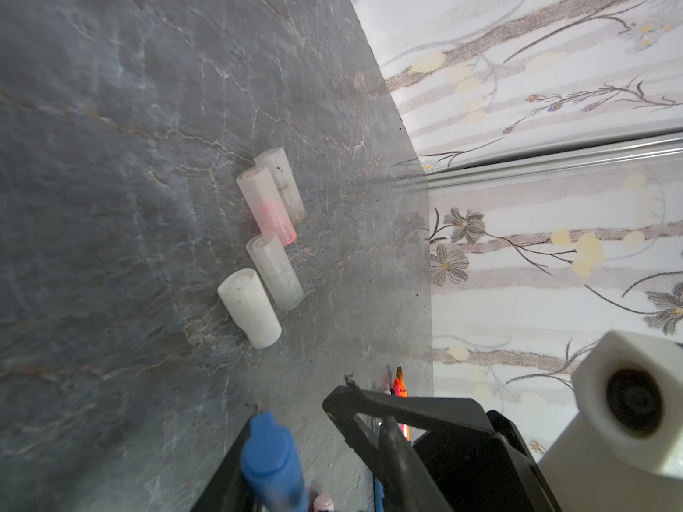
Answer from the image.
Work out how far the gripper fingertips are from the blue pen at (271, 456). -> 2.8cm
